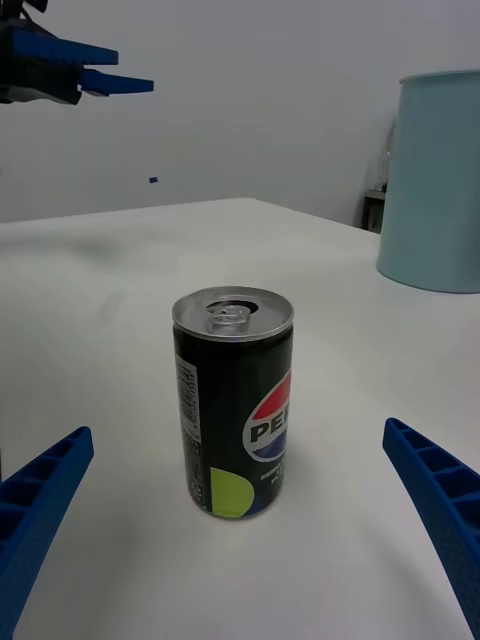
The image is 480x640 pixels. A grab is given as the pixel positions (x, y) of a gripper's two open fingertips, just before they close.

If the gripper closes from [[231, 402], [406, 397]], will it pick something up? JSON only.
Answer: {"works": false, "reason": "finger_hits_object"}

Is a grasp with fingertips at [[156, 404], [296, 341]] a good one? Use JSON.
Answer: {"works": true}

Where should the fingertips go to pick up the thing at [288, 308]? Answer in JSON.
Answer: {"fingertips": [[155, 368], [314, 367]]}

